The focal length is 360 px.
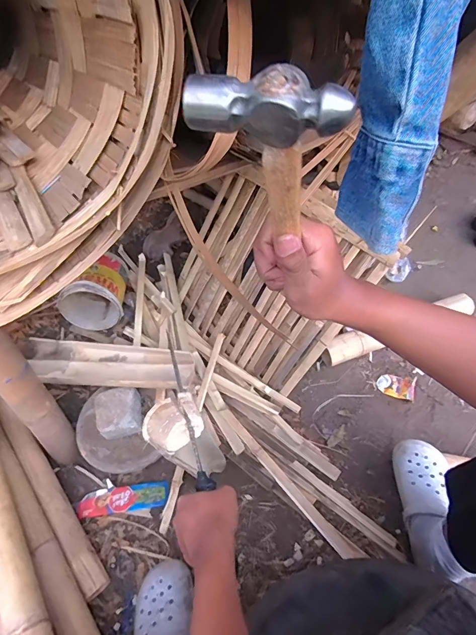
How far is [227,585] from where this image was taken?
368mm

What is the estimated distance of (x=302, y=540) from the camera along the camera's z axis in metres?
0.786

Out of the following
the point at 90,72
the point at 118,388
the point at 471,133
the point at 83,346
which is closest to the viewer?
the point at 90,72

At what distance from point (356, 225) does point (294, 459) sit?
2.270 ft

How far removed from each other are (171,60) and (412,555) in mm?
942

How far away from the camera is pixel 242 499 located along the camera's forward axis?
0.841 metres

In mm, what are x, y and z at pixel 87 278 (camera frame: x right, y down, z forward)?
(-435, -113, 1050)

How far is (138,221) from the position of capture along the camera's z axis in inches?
57.42

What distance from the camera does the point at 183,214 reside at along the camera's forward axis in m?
0.441

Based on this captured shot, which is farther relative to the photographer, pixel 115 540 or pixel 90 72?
pixel 115 540

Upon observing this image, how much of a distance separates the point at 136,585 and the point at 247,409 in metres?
0.441

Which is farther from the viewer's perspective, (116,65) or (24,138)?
(24,138)

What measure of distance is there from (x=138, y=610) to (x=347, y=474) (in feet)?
1.694

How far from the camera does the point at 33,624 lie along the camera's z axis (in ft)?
1.827

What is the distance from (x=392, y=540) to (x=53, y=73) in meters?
1.060

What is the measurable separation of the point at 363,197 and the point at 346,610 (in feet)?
1.972

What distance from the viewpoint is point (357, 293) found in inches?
13.47

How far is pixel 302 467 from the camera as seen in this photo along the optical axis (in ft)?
2.860

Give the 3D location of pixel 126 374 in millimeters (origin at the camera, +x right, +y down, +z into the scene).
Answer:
(-280, 143, 912)

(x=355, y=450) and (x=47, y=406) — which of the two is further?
(x=355, y=450)

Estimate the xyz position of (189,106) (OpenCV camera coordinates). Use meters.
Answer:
(-0.023, -0.100, 0.173)

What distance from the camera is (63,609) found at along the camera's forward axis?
2.089ft

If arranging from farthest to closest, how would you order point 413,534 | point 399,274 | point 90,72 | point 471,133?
point 471,133
point 399,274
point 413,534
point 90,72
